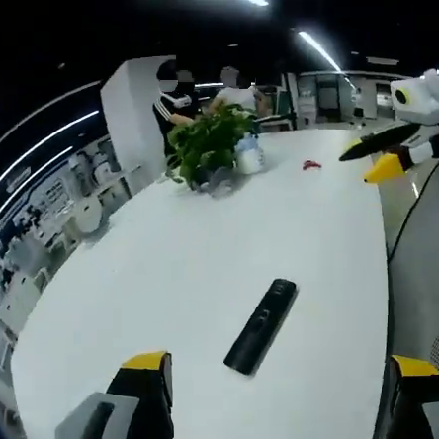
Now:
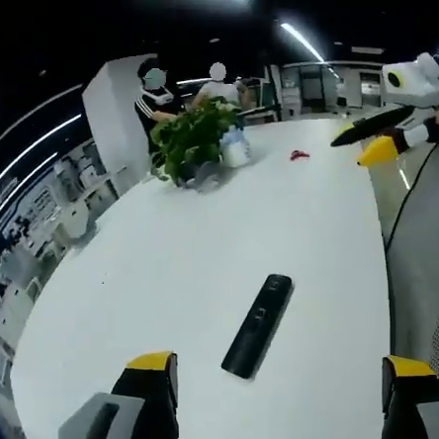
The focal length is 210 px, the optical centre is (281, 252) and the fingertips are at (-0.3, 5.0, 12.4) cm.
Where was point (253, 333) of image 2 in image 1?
[256, 333]
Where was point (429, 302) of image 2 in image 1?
[429, 310]
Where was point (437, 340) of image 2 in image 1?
[432, 349]
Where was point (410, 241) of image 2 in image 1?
[414, 254]
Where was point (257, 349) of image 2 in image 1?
[259, 348]
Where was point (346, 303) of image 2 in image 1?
[347, 308]
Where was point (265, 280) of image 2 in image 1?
[271, 284]
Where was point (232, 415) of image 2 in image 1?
[231, 410]
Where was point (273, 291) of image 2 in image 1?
[278, 294]
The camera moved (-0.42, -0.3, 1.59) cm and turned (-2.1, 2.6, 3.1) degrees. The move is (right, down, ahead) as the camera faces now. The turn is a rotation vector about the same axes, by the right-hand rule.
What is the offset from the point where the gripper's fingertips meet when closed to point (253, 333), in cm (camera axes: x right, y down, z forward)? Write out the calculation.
Same point in image 1: (256, 333)
Lens distortion: small
Corrected for the turn = (256, 333) rotated by (2.1, -2.6, -3.1) degrees = (251, 326)
Parallax in y = 326 − 333 = -7 px, too small to triangulate
Estimated depth ≈ 24.1 cm
Right of the camera ≈ -3.5 cm
Down from the camera ≈ 9.9 cm
From the fingertips = (right, down, depth) − fingertips = (-3.5, 9.9, 24.1) − (-0.3, 5.0, 12.4) = (-3.2, 4.9, 11.7) cm
Between the fingers? no
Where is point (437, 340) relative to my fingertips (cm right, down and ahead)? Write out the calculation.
Same point in image 1: (432, 349)
Lens distortion: large, but it mostly cancels out here
Corrected for the turn = (432, 349) rotated by (2.1, -2.6, -3.1) degrees = (420, 329)
Parallax in x = 420 − 437 = -17 px
Pixels from centre = 420 − 281 = 139 px
Depth = (focal length × move right − pixels from centre × move ahead) / parallax = (210 × (-0.42) − 139 × 1.59) / (-17) = (-88.2 − 221.01) / (-17) = -309.21 / (-17) = 18.2 cm
Right of the camera ≈ 18.6 cm
Down from the camera ≈ 10.5 cm
From the fingertips = (right, down, depth) − fingertips = (18.6, 10.5, 18.2) − (-0.3, 5.0, 12.4) = (18.9, 5.5, 5.8) cm
Between the fingers? no
